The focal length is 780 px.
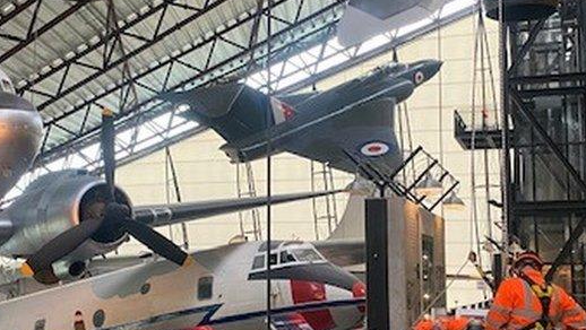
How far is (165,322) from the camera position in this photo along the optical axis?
994cm

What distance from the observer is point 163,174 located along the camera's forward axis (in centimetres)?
2846

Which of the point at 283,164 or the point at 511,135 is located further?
the point at 283,164

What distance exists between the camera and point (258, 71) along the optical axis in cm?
2690

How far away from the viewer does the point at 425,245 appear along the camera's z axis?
7966mm

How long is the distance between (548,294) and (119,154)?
81.7 ft

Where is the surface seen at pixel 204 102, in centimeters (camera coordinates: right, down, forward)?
(-182, -128, 1601)

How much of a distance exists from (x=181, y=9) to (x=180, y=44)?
2.49 meters

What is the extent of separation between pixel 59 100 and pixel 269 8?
63.0 feet

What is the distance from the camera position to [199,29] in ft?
77.5

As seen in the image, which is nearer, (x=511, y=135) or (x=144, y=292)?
(x=144, y=292)

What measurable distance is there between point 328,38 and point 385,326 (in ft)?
69.4

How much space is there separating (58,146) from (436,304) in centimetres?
2002

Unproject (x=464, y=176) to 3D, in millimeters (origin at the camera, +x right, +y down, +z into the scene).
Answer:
(6120, 437, 28447)

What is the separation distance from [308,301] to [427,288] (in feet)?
7.52

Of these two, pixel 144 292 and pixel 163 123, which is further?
pixel 163 123

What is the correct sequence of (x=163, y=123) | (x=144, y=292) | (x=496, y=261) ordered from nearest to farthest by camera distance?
(x=144, y=292) < (x=496, y=261) < (x=163, y=123)

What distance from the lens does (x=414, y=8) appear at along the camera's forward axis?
5.08 m

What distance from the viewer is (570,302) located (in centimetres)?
508

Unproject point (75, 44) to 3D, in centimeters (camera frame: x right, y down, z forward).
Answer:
(-577, -319, 2063)

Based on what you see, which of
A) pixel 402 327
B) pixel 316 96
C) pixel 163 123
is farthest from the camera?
pixel 163 123

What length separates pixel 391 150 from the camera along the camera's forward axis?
2102 cm

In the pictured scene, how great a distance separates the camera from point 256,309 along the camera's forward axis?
966cm
